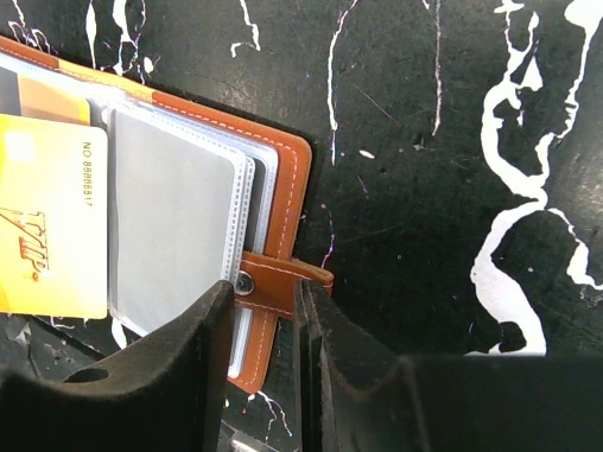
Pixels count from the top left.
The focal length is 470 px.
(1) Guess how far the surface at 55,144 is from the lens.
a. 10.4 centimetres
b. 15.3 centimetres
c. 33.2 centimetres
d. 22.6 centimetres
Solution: b.
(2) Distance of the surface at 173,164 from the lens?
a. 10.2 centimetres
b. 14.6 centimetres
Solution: b.
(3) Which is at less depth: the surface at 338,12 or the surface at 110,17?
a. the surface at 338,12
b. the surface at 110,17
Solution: a.
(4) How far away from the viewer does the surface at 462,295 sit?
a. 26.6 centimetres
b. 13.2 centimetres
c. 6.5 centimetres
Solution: b.
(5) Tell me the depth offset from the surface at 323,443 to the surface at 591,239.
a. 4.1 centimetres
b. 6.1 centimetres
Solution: a.
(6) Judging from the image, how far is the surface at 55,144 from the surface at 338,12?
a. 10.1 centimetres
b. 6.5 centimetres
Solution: a.
